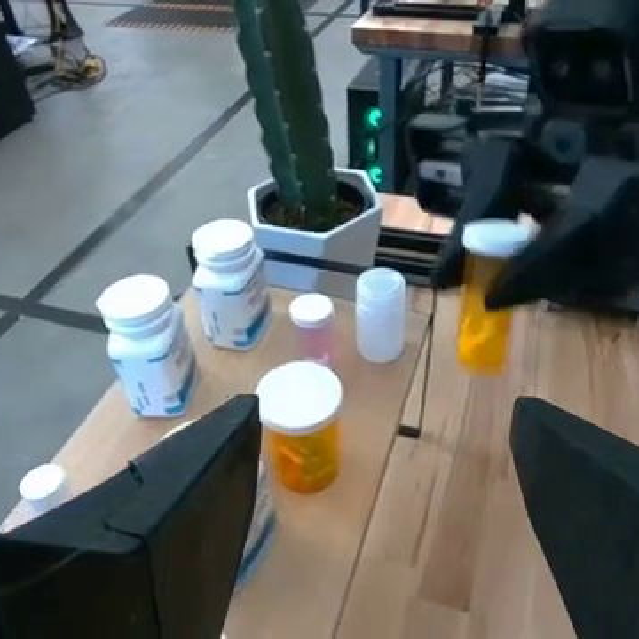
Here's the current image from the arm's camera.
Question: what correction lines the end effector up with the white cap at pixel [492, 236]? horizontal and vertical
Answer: right by 5cm, up by 1cm

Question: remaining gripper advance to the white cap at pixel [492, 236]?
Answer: 13cm

